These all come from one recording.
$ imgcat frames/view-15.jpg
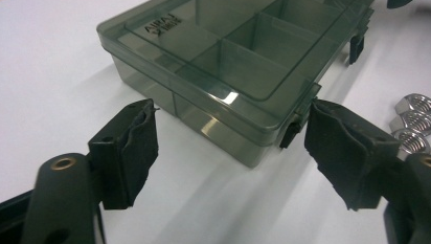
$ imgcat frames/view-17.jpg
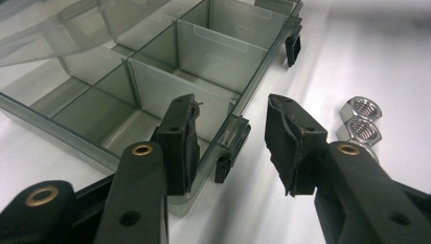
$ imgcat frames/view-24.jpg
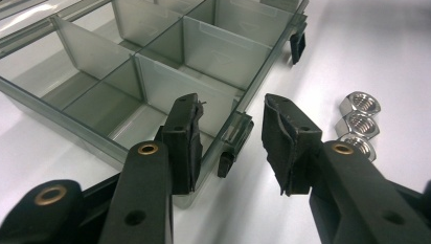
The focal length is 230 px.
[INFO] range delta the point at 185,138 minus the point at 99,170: -6.1 cm
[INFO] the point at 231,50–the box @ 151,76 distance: 5.5 cm
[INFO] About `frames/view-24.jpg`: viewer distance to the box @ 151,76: 13.0 cm
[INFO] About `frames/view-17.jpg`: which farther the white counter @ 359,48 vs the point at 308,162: the white counter @ 359,48
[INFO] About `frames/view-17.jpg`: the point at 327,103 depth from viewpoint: 17.3 cm
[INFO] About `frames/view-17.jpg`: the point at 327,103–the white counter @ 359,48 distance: 10.0 cm
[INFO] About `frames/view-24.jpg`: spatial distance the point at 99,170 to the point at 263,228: 9.4 cm
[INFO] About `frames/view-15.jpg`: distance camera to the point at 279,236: 11.7 cm
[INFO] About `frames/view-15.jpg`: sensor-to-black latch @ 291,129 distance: 13.2 cm
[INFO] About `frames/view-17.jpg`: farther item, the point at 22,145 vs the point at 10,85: the point at 10,85
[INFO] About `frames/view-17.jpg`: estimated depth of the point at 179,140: 6.5 cm
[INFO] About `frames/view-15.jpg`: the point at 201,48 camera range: 15.1 cm
